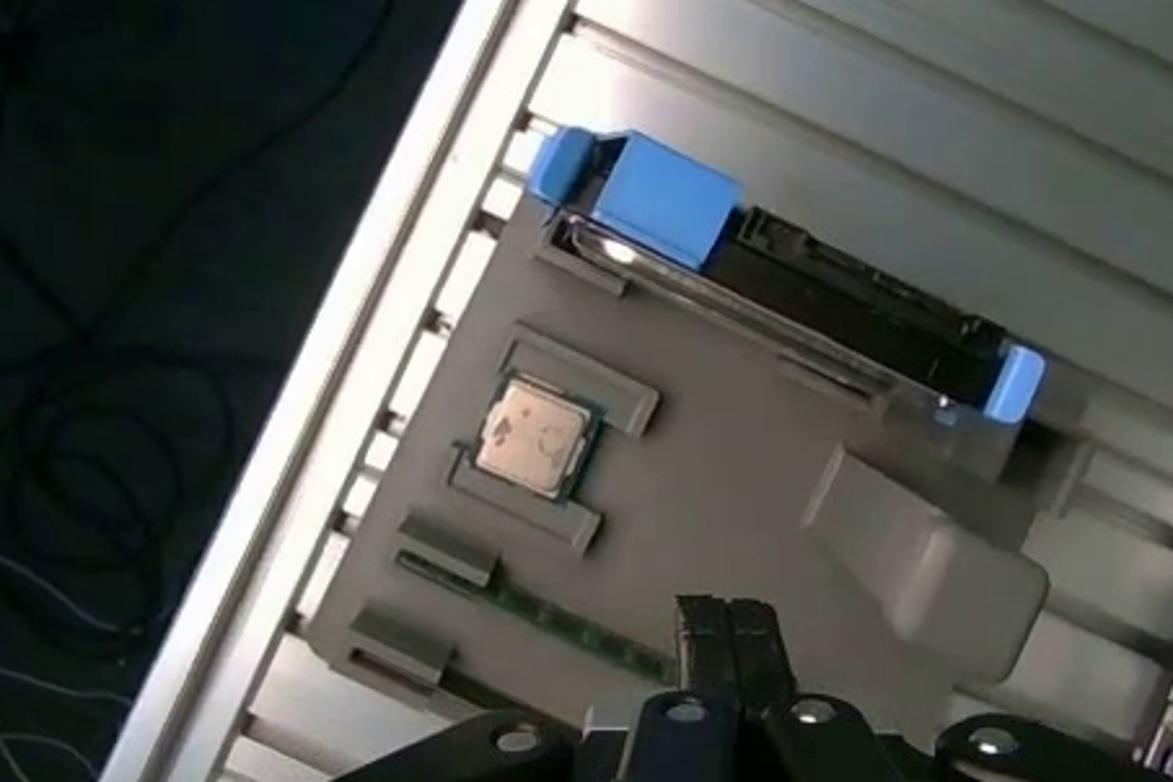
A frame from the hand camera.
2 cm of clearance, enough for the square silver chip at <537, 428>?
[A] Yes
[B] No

[B]

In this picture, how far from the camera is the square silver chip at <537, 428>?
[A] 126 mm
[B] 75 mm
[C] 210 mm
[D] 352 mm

[D]

